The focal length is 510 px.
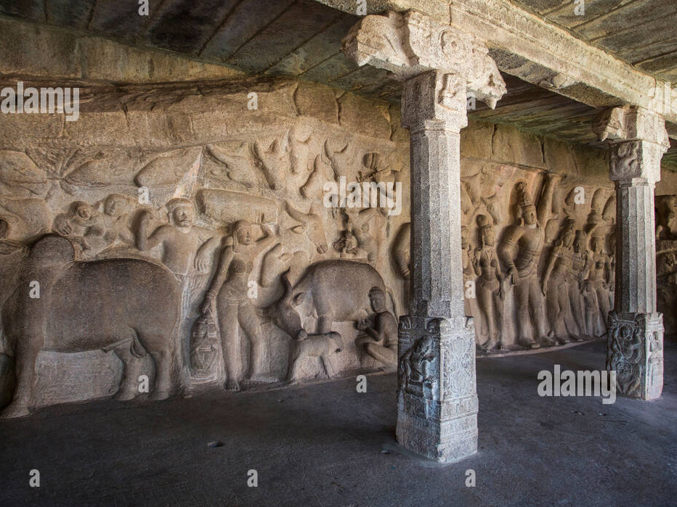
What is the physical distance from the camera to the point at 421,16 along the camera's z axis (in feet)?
10.7

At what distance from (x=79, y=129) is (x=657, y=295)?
33.9ft

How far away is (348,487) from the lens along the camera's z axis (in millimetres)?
3225

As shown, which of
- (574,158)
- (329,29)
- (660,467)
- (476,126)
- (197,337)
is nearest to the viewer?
(660,467)

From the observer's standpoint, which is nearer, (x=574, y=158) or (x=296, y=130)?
(x=296, y=130)

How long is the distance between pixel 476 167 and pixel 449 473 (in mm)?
4874

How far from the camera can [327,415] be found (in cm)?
457

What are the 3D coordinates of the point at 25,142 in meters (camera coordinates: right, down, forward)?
(-2.64, -0.95, 4.41)

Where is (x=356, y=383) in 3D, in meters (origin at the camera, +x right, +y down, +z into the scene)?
(0.20, 1.42, 5.66)

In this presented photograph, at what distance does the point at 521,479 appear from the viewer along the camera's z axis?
3.32 metres

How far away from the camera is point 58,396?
4.71m

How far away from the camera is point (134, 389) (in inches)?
194

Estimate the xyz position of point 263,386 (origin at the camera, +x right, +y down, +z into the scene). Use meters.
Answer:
(-0.76, 1.36, 5.34)

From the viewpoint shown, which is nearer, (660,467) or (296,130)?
(660,467)

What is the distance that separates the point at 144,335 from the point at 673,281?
9646mm

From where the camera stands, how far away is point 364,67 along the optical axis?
491 centimetres

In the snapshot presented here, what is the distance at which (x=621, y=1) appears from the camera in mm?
3531

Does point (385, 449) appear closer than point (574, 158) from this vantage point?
Yes

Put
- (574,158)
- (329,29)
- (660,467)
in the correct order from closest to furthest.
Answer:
1. (660,467)
2. (329,29)
3. (574,158)

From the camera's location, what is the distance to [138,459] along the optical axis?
11.9 feet

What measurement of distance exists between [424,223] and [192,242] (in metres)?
2.68

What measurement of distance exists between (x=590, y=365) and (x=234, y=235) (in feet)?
16.2

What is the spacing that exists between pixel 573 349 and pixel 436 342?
522 centimetres
